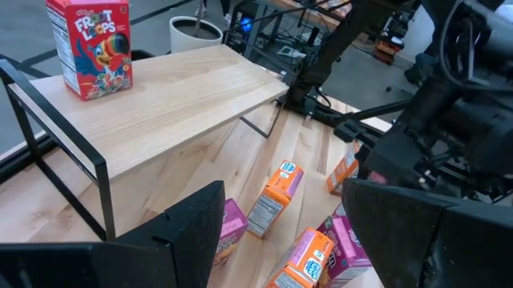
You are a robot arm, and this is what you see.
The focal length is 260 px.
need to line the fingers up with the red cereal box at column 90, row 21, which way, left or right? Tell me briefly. Left, judging by the image.
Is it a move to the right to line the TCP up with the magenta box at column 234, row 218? Nope
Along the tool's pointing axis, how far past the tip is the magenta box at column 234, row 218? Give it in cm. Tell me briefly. Around 17.4 centimeters forward.
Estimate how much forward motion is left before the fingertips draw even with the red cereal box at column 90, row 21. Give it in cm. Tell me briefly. 21.7 centimeters ahead.
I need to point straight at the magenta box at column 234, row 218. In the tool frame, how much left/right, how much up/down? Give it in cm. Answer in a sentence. The gripper should go 4.1 centimeters left and 13.9 centimeters down.
